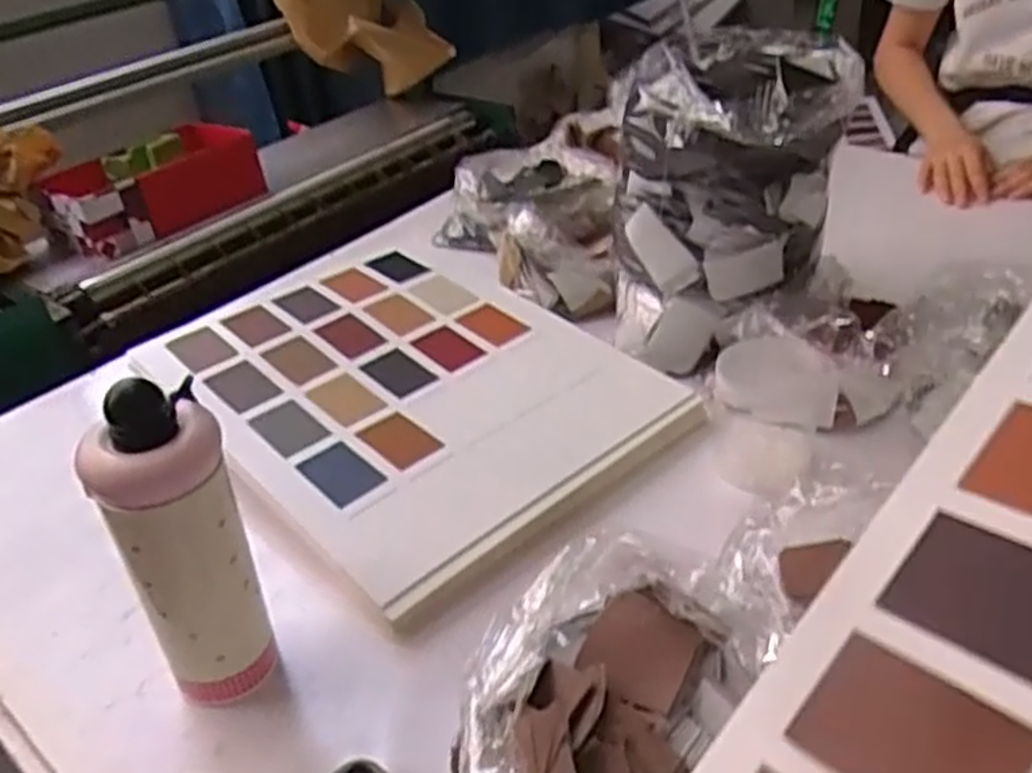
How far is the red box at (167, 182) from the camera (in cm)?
129.6
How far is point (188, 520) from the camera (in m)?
0.56
